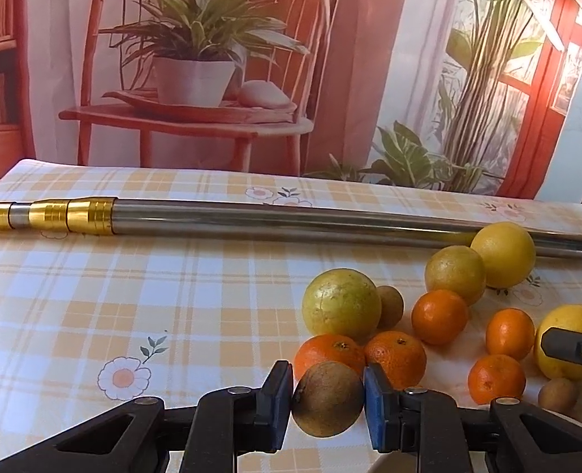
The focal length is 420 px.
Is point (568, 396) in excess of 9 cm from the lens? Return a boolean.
True
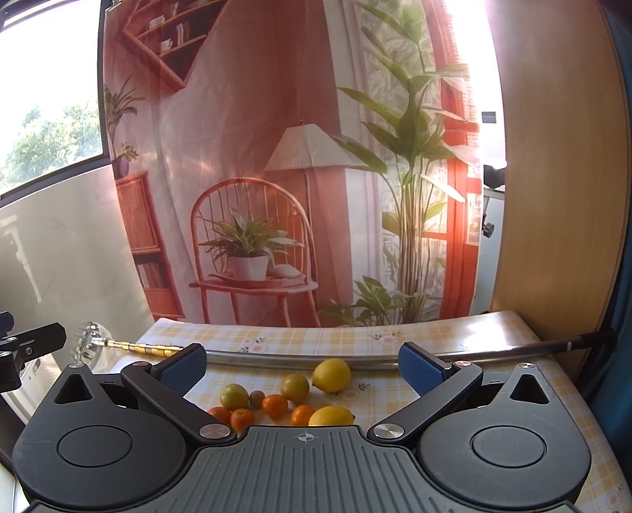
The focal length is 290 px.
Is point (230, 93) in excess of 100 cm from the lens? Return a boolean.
False
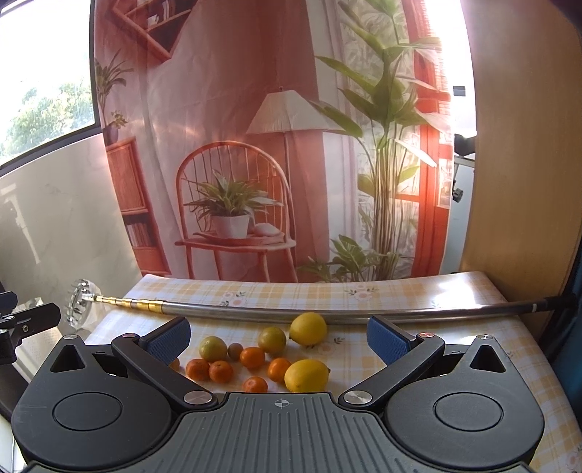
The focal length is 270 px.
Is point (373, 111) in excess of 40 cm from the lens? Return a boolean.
True
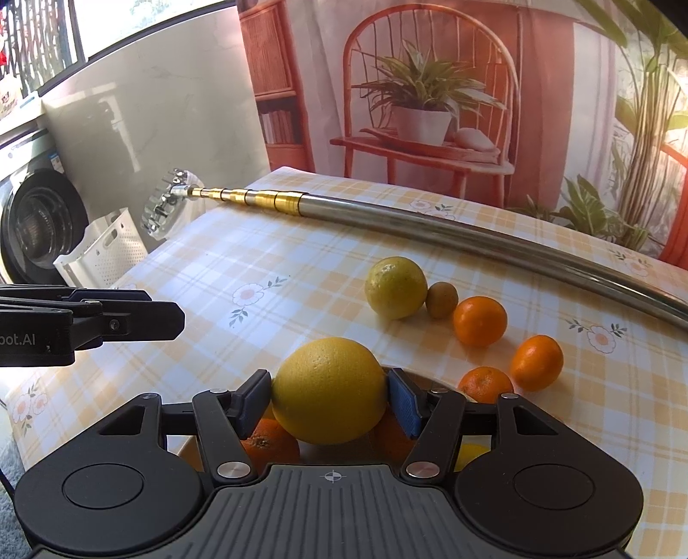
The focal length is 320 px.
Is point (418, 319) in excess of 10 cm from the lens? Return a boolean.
True
